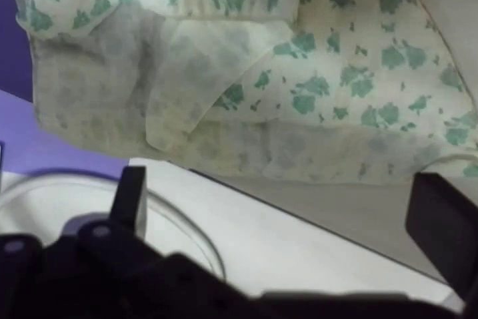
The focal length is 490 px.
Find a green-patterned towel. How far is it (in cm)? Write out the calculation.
Location: (241, 54)
Endpoints: (29, 36), (440, 36)
Size in the image = 440 - 29 = 411 px
Actual size: about 24.7 cm
Depth = focal length * actual size / size in the image = 490 * 24.7 / 411 = 29.4 cm
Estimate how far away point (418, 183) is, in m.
0.155
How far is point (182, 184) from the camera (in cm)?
35.2
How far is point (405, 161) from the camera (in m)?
0.350
